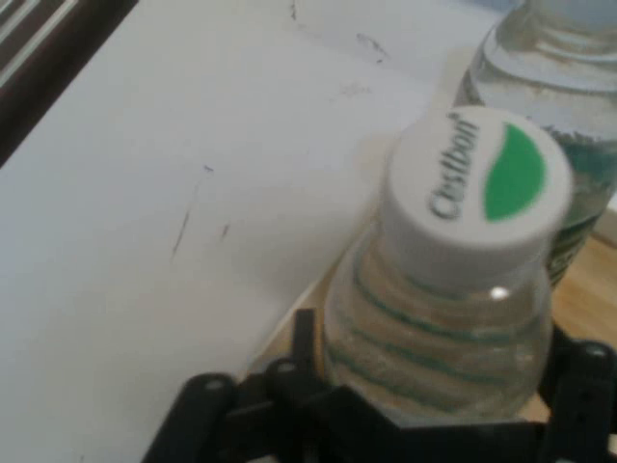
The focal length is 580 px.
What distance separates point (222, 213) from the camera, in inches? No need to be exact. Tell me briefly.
The camera sees point (222, 213) at a depth of 13 inches.

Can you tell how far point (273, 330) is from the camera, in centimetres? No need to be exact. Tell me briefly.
Measured from the camera, point (273, 330) is 29 centimetres away.

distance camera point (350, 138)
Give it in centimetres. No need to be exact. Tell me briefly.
The range from the camera to point (350, 138) is 35 centimetres.

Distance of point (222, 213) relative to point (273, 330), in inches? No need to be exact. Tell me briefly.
The estimated distance from point (222, 213) to point (273, 330) is 3 inches.

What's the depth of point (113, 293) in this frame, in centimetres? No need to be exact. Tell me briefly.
Point (113, 293) lies at roughly 31 centimetres from the camera.

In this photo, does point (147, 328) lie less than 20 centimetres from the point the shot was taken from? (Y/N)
N

